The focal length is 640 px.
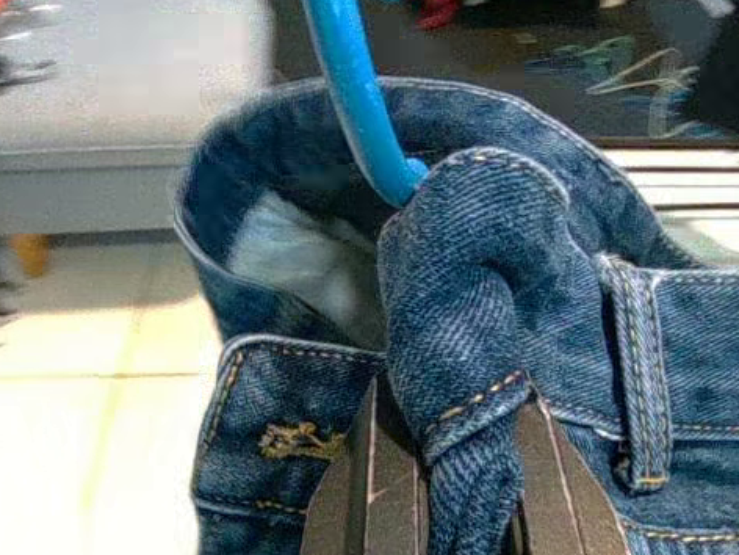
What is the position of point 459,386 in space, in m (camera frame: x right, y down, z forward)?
(0.011, 0.013, 0.076)

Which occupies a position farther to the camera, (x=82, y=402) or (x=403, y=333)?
(x=82, y=402)

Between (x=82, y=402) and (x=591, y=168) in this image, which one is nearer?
(x=591, y=168)

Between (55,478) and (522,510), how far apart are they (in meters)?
0.967

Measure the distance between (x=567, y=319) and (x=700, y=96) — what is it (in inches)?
45.95

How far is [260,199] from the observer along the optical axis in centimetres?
16.8

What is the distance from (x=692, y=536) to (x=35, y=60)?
1.078m

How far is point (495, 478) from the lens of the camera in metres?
0.071

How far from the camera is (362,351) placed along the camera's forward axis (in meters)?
0.118

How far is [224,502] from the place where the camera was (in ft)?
0.377

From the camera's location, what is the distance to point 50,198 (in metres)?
0.982

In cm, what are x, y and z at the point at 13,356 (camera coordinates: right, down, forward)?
(-55.5, 12.4, 102.2)

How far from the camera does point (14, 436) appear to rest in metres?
0.930

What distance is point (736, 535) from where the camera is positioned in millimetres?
115

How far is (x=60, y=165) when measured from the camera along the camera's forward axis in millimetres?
932

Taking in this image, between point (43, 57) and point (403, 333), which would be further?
point (43, 57)

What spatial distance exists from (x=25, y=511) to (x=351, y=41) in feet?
3.158
